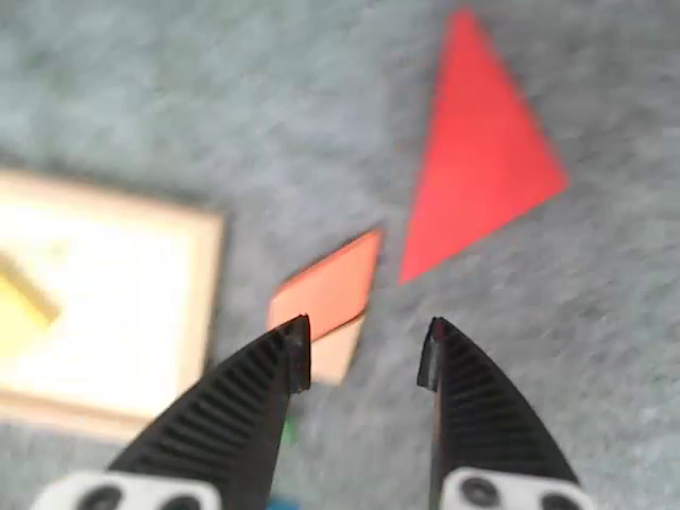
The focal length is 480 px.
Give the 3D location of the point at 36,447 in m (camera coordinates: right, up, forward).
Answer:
(-0.156, -0.103, 0.253)

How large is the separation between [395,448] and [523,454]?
168 mm

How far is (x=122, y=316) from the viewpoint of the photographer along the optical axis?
207mm

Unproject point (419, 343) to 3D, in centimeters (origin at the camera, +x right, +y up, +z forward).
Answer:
(3.7, -4.1, 21.1)

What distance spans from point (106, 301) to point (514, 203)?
0.555 feet

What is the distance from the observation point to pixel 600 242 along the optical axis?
0.186 metres

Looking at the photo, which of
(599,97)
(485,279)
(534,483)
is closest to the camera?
(534,483)

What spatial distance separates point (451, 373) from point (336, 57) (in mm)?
109

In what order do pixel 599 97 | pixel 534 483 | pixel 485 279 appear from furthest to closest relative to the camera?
1. pixel 485 279
2. pixel 599 97
3. pixel 534 483

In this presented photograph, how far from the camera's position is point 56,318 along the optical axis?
0.676ft

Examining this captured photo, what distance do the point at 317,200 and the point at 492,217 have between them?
0.067m

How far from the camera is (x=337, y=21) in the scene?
156 mm

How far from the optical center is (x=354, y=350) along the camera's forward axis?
0.702 ft

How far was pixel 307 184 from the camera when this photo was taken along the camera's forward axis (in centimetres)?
18.1

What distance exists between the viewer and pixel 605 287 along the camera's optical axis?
0.195 m

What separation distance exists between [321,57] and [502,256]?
0.332 ft

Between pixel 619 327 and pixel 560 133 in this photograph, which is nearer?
pixel 560 133

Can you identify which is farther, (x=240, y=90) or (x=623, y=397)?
(x=623, y=397)

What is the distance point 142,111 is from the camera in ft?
0.563

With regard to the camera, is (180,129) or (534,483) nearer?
(534,483)

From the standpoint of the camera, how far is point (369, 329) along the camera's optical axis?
209 millimetres

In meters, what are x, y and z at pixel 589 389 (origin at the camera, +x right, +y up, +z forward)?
(0.114, -0.062, 0.218)

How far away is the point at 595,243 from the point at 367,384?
0.113 m
